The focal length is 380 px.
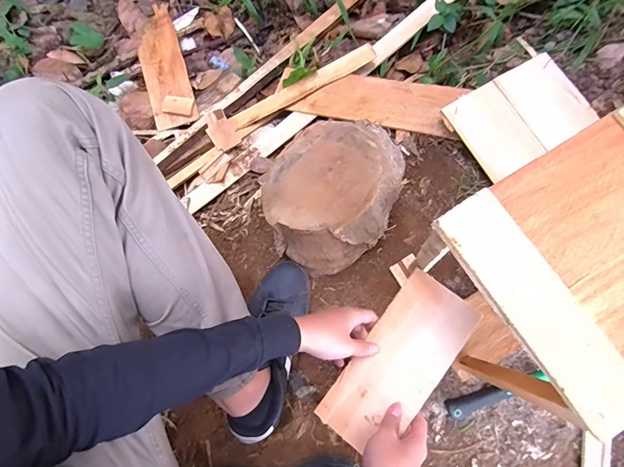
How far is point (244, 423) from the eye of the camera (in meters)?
0.53

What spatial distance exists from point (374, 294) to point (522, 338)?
1.098 ft

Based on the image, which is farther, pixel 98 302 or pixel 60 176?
pixel 98 302

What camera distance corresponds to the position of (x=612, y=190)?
334 mm

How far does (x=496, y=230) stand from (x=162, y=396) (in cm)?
34.7

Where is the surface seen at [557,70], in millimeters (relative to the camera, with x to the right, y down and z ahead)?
(439, -292, 674)

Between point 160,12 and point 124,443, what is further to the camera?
point 160,12

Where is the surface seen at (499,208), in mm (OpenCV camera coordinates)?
(166, -23, 334)

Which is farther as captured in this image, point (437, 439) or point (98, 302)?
point (437, 439)

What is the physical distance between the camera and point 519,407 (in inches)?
24.04

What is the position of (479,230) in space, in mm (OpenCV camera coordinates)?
(146, -3, 328)

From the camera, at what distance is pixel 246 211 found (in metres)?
0.80

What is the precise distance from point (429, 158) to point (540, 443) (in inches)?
20.82

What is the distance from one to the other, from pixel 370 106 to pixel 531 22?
0.36 m

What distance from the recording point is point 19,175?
329 millimetres

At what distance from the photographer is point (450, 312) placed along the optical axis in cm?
50.8

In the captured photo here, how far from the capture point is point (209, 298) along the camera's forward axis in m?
0.47

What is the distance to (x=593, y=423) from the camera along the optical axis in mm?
295

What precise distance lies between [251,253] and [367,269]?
0.22 m

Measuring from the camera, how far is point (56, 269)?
35.7 cm

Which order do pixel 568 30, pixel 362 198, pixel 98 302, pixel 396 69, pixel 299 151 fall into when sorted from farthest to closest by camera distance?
pixel 396 69
pixel 568 30
pixel 299 151
pixel 362 198
pixel 98 302

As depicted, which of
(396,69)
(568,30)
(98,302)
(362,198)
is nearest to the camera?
(98,302)

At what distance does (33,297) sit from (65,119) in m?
0.17
